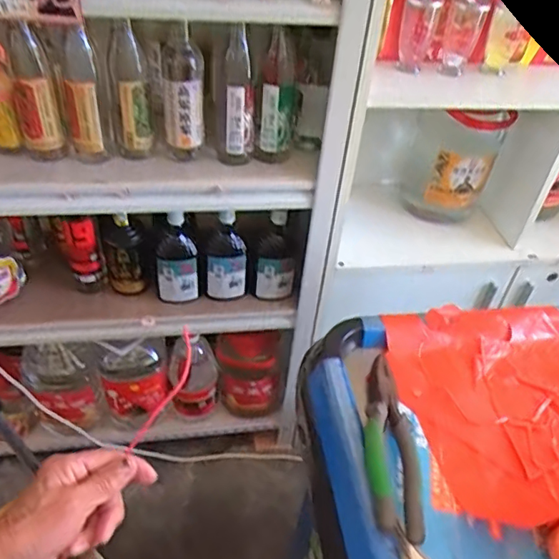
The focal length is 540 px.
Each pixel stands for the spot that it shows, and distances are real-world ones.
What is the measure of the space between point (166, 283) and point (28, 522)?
724 millimetres

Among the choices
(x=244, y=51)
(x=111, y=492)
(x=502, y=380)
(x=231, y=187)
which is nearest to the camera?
(x=111, y=492)

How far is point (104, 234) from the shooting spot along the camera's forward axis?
1054 mm

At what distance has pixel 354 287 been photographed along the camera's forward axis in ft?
3.615

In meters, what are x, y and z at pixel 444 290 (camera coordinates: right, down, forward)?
(0.349, 0.023, 1.143)

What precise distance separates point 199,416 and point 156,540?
0.305 m

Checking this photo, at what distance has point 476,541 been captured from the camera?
0.487 meters

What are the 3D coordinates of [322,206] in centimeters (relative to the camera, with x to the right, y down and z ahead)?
(7.6, -12.8, 95.4)

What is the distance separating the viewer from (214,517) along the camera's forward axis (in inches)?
52.04

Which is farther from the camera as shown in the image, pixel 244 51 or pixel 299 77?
pixel 299 77

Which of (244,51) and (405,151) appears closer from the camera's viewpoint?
(244,51)

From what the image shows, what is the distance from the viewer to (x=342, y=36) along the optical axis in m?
0.752

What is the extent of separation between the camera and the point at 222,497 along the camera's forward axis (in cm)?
135.5

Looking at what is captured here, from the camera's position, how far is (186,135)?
2.957ft

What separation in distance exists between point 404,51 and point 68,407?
106.3 cm

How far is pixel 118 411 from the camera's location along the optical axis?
1315mm

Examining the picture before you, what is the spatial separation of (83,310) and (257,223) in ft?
1.452

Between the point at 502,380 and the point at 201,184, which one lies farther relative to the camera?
the point at 201,184

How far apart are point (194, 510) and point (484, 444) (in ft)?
3.251

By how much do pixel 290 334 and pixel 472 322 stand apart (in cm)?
58.3

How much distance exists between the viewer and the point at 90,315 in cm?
117.0

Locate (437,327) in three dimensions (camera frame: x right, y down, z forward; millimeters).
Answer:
(189, 57, 646)

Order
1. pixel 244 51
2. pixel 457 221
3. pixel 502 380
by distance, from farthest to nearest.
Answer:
1. pixel 457 221
2. pixel 244 51
3. pixel 502 380
